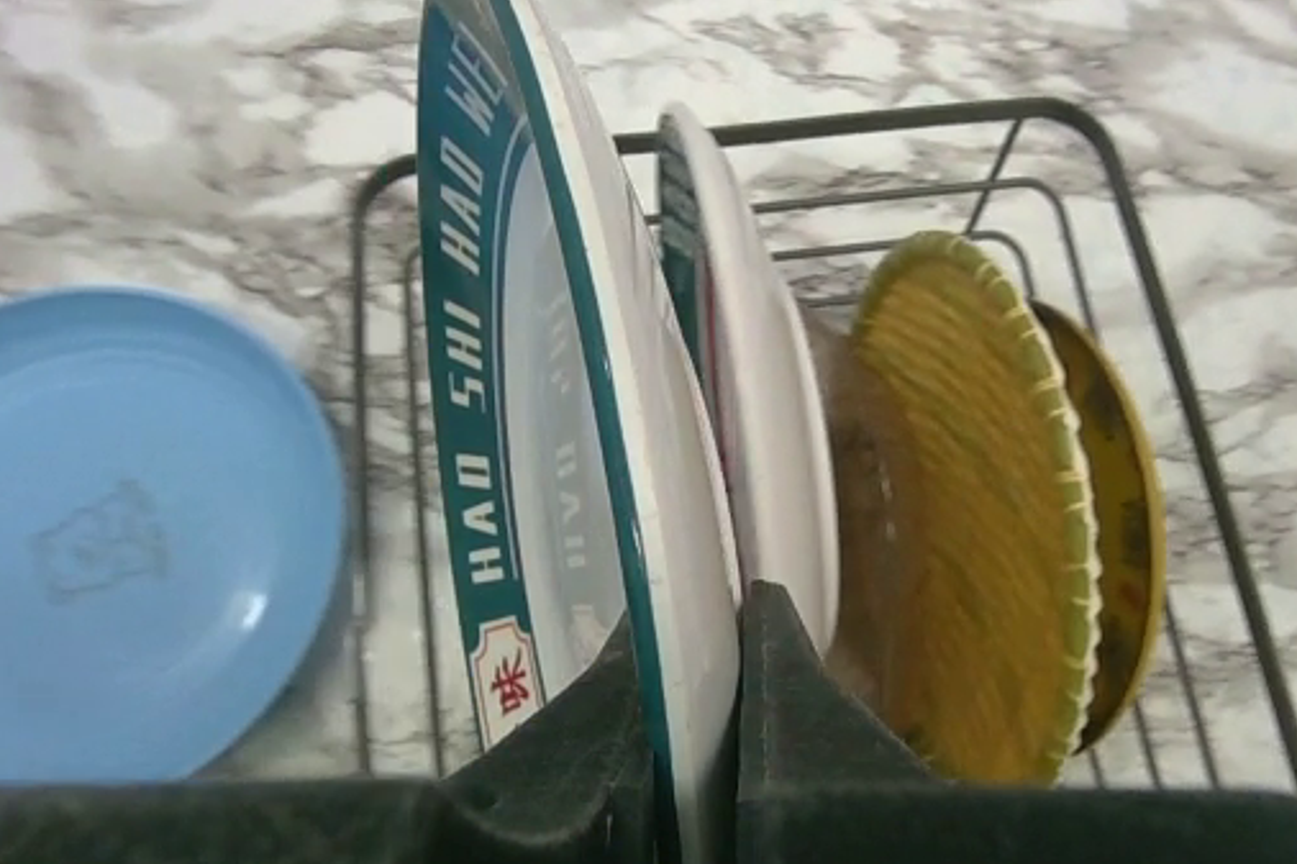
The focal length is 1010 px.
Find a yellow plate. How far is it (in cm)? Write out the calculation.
Pixel: (1111, 432)
Opposite edges: (1090, 336), (1130, 700)
Size in pixels = √((1130 - 1090)² + (700 - 336)²) = 366 px
True size ≈ 10.2 cm
Depth = focal length · true size / size in pixels = 1010 · 10.2 / 366 = 28.1 cm
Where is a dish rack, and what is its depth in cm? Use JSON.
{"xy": [1213, 716], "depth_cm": 39.8}
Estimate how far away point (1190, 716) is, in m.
0.40
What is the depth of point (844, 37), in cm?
48.0
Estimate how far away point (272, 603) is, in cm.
37.3
